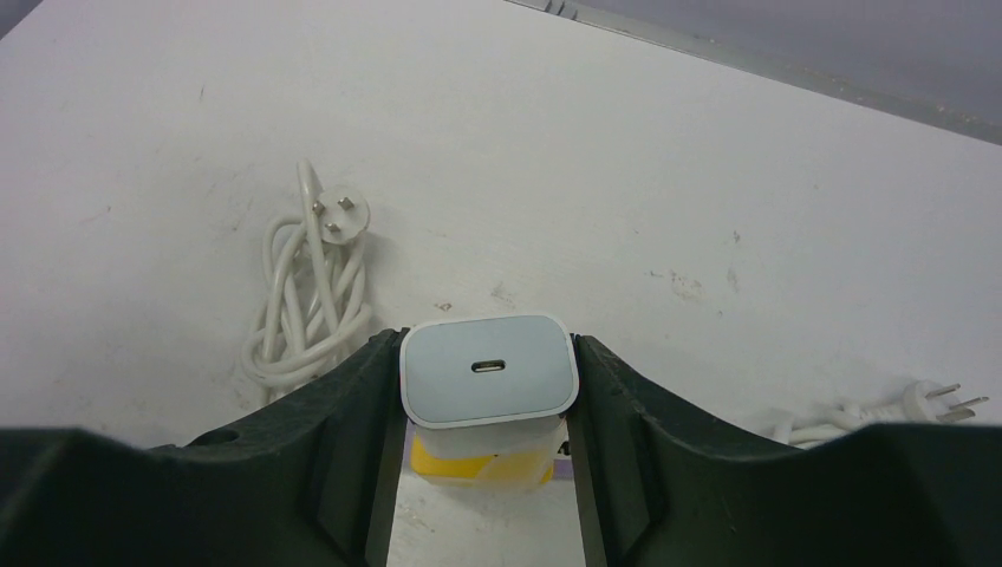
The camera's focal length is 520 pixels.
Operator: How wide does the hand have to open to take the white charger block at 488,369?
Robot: 4.1 cm.
